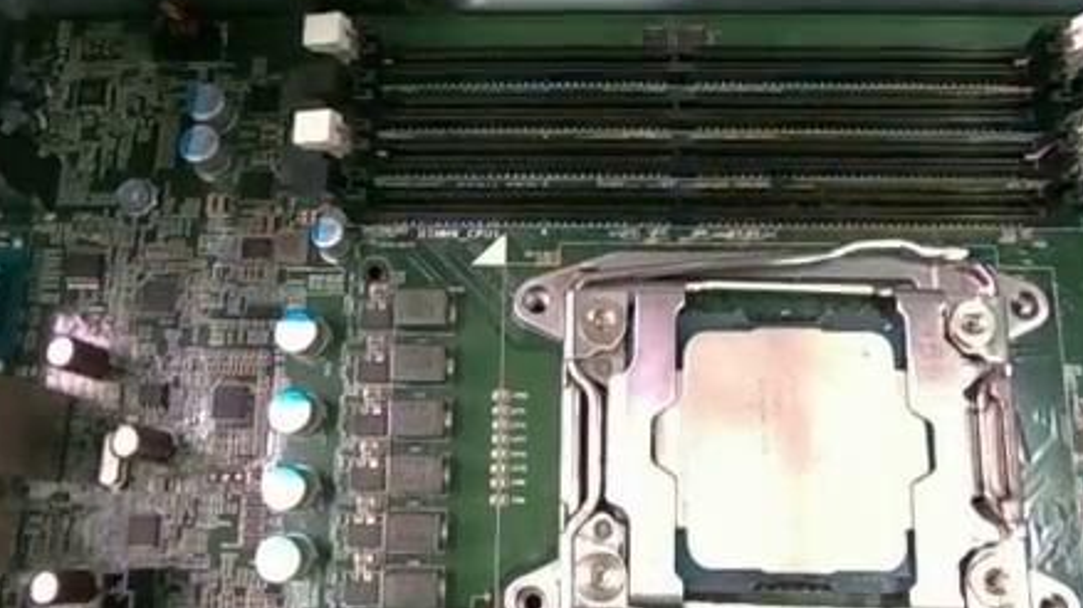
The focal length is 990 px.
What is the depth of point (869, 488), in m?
0.17
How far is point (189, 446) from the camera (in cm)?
18.6
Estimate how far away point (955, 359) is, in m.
0.18
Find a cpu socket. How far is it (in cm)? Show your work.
Position in the image: (792, 456)
Edges: (559, 458), (1018, 441)
Apparent size = sqrt((1018 - 559)^2 + (458 - 441)^2) = 459 px
Actual size: about 8.3 cm
Depth = focal length * actual size / apparent size = 990 * 8.3 / 459 = 17.9 cm
